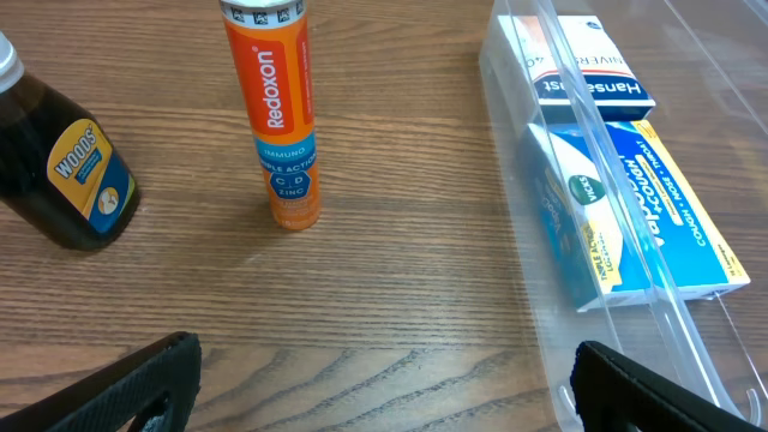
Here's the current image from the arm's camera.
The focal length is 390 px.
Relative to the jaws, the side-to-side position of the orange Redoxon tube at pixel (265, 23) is 0.036 meters left.
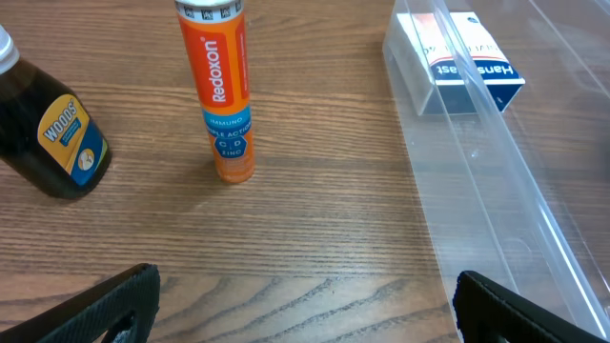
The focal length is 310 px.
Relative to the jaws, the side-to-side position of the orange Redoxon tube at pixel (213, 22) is 0.036 meters left.
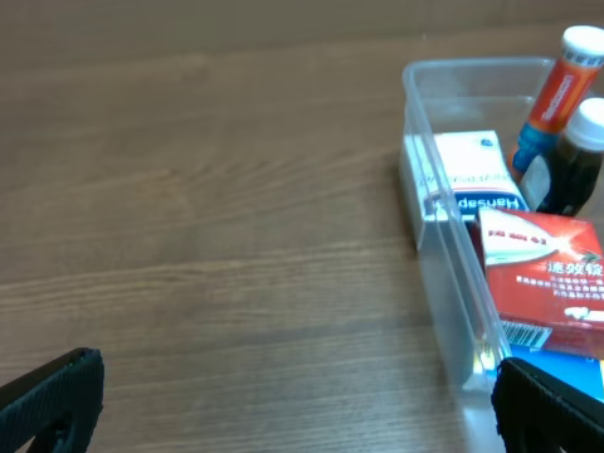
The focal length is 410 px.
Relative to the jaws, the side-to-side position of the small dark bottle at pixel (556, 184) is 0.179 meters right.
